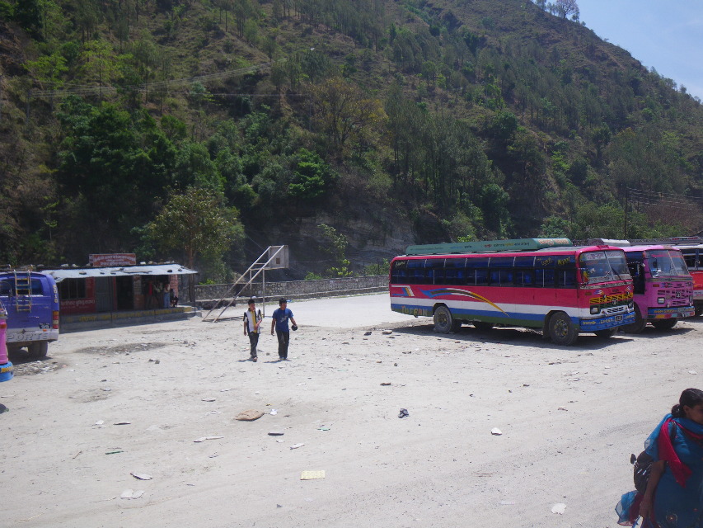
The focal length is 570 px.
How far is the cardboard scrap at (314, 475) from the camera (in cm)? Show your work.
Edge pixels: (300, 475), (325, 474)
Actual size ≈ 30.2 cm
Size in pixels = √((325 - 300)² + (475 - 474)²) = 25 px
Distance from the camera = focal length · actual size / size in pixels = 570 · 30.2 / 25 = 688.6 cm
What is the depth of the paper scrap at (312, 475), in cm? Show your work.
Edge pixels: (300, 475), (325, 474)
Actual size ≈ 30.4 cm
Size in pixels = √((325 - 300)² + (475 - 474)²) = 25 px
Distance from the camera = focal length · actual size / size in pixels = 570 · 30.4 / 25 = 693.1 cm
